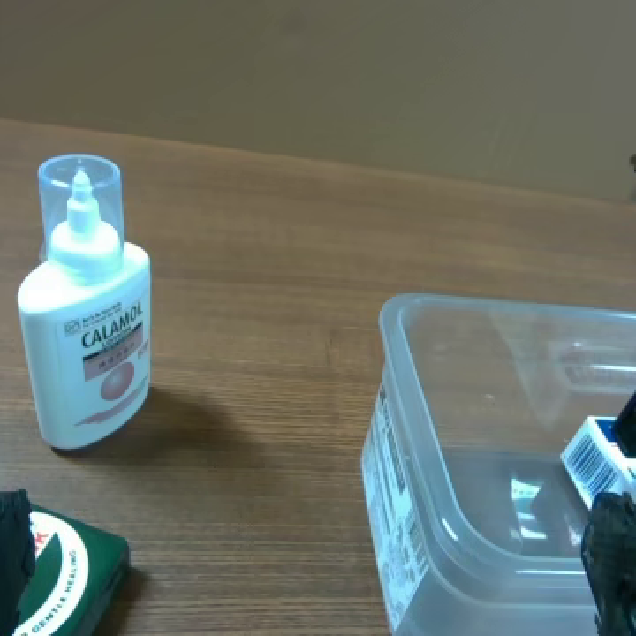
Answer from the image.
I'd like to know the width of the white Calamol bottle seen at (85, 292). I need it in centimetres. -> 5.5 cm
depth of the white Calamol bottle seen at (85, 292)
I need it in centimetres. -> 22.9 cm
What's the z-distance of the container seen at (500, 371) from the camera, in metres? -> 0.280 m
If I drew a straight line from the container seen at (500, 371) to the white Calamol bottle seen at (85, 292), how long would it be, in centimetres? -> 19.3 cm
